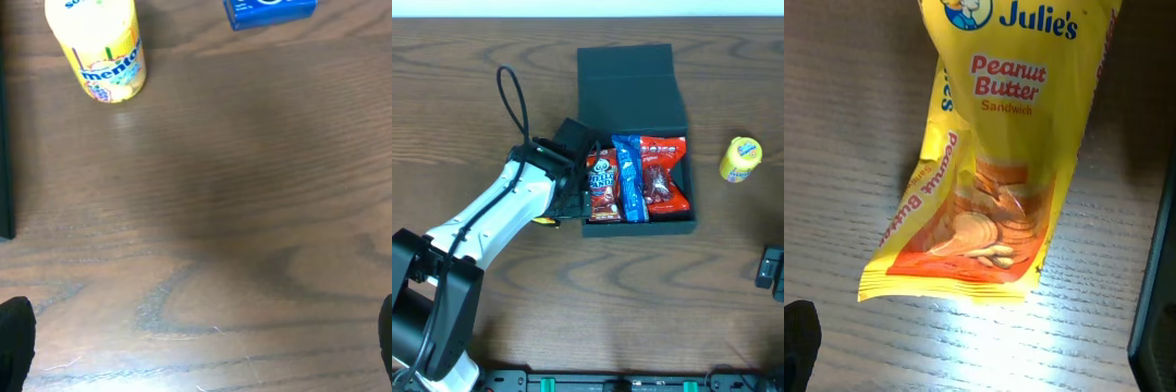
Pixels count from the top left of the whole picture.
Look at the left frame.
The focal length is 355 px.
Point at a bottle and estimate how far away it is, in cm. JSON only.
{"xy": [101, 49], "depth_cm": 23.1}
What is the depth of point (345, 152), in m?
0.29
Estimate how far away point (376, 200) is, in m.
0.28
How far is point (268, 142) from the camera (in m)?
0.29
